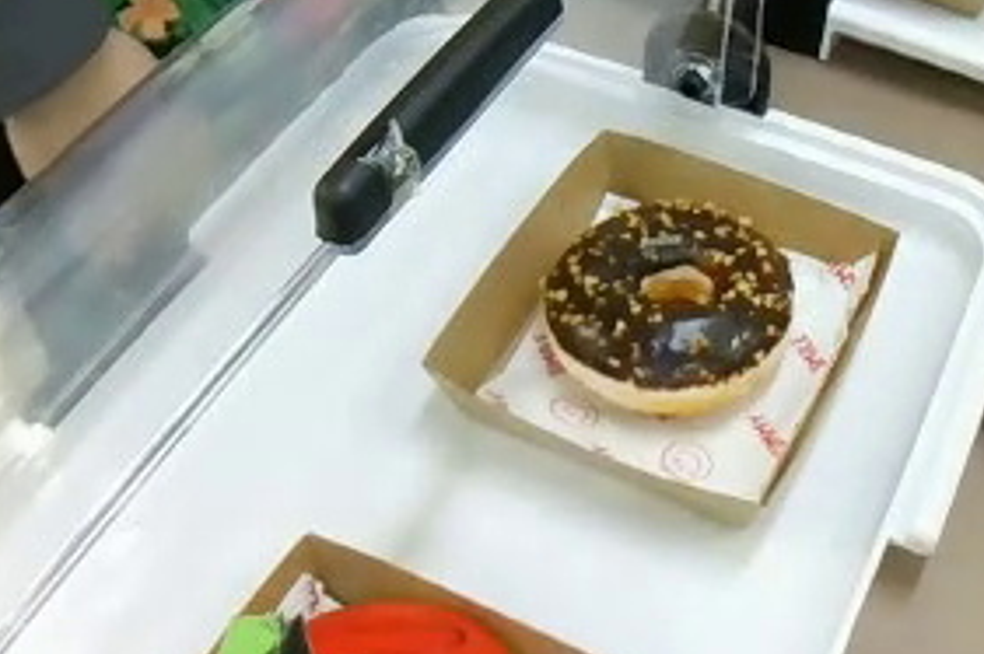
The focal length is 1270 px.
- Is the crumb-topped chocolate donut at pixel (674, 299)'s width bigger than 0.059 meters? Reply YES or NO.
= YES
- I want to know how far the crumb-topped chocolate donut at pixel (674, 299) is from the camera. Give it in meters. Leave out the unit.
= 0.465
